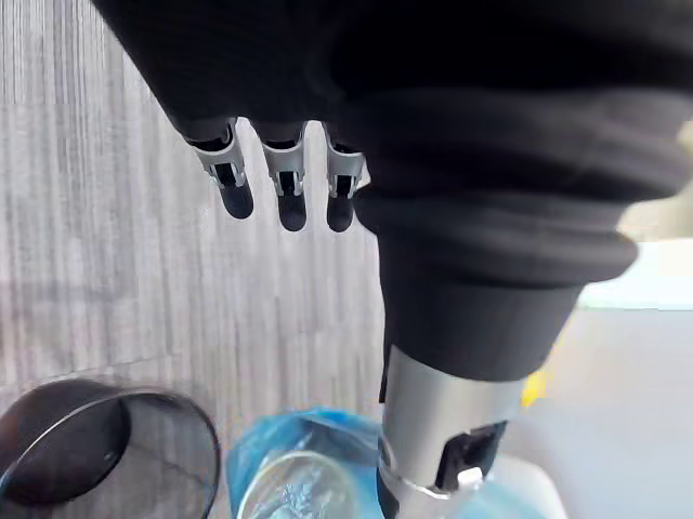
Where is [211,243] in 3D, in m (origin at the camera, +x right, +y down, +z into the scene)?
(-0.255, -0.046, 0.584)

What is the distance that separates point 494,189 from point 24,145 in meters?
0.585

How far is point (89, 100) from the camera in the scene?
0.460 meters

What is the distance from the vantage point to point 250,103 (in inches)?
3.04

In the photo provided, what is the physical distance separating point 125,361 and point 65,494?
19.7 centimetres

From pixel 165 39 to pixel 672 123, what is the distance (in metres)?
0.091

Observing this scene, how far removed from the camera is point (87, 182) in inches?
18.03

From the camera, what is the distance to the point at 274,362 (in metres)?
0.681

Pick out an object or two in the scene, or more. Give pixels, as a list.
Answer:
- bin (103, 455)
- blue bag (293, 470)

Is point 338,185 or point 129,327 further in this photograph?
point 129,327

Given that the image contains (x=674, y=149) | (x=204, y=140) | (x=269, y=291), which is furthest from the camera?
(x=269, y=291)

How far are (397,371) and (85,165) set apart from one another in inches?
22.29

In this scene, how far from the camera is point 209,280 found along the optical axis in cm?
58.0

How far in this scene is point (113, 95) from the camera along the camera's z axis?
48.0 centimetres

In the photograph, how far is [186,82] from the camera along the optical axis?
0.072 meters

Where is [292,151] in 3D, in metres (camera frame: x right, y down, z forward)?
(-0.027, -0.051, 0.143)

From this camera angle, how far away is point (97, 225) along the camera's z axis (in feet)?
1.531

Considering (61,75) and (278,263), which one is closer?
(61,75)
